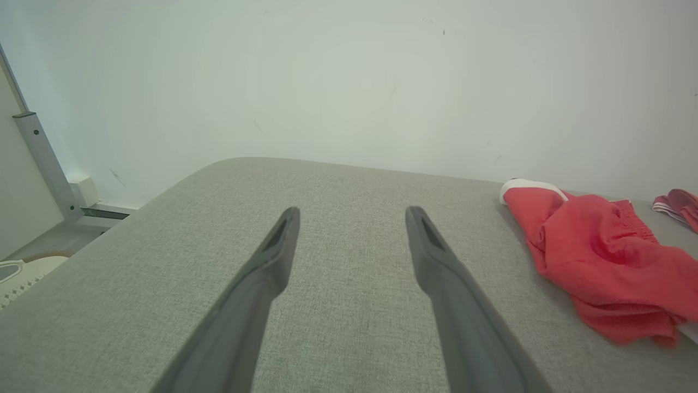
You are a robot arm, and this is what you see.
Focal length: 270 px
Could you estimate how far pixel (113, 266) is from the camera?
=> Depth: 9.9 in.
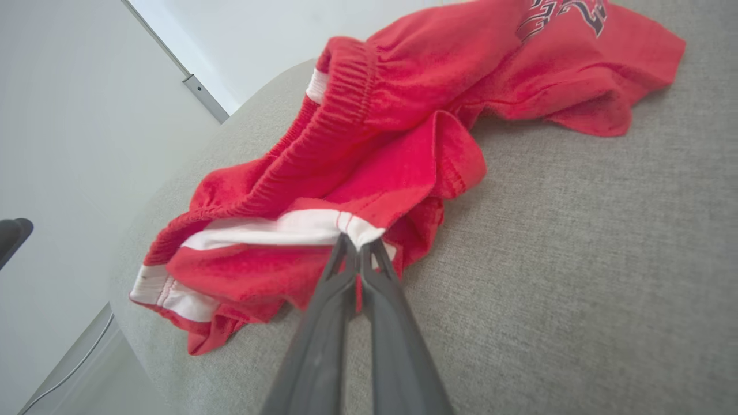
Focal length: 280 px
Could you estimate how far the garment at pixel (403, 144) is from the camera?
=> Depth: 5.0 in.
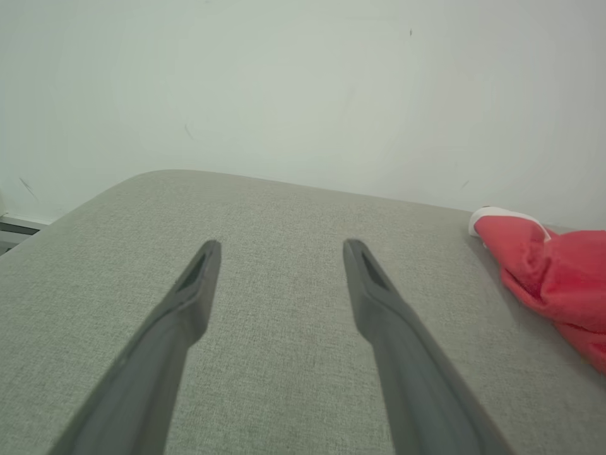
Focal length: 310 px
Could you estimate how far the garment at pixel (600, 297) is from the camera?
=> Depth: 9.6 in.
